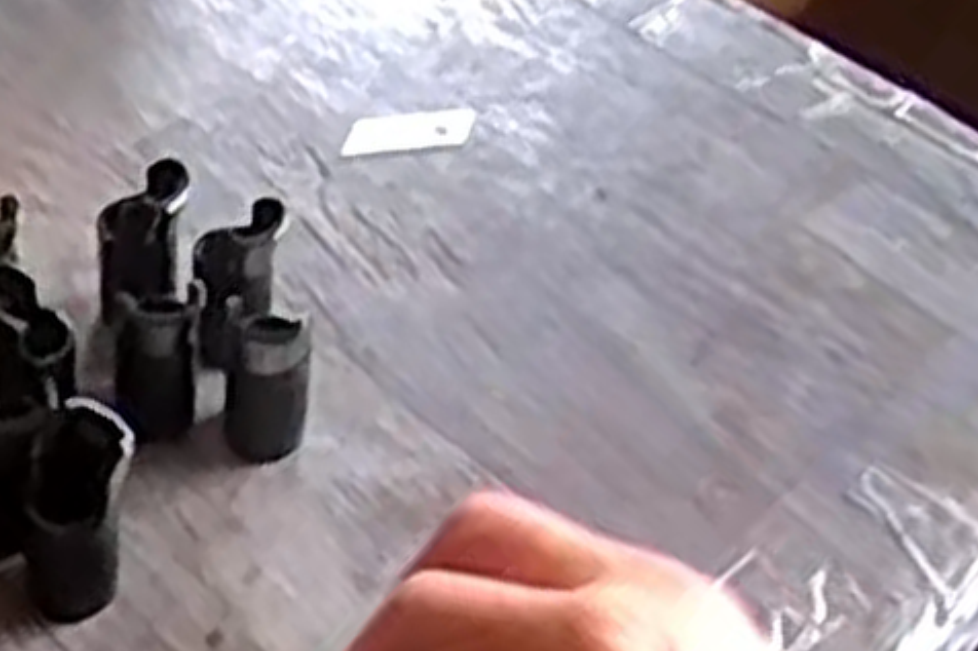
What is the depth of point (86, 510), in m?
0.38
